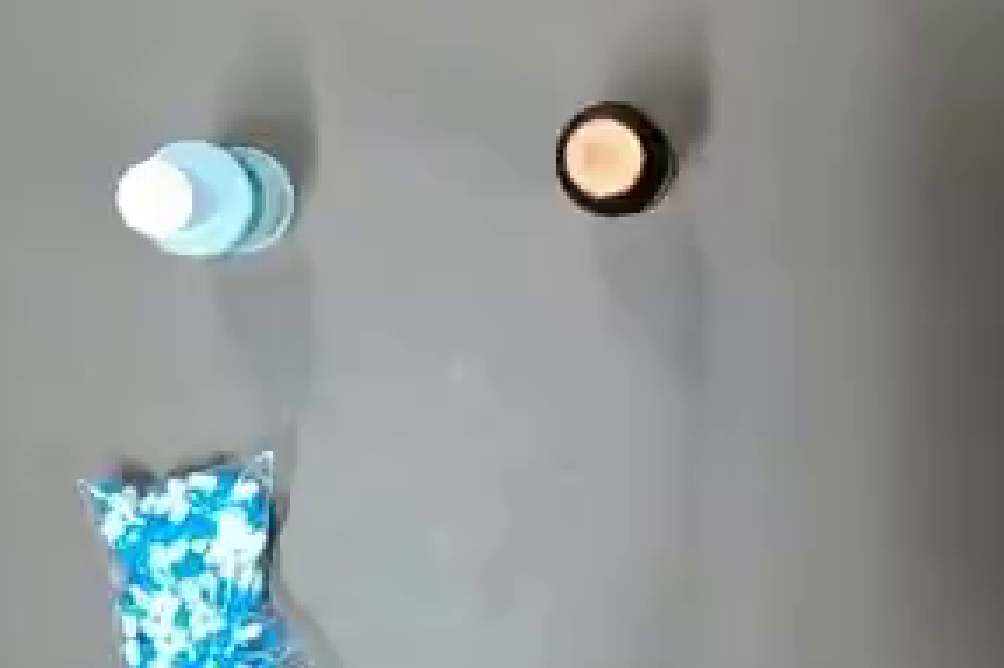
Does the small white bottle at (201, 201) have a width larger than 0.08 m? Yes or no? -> no
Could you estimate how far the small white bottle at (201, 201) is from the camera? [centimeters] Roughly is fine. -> approx. 52 cm
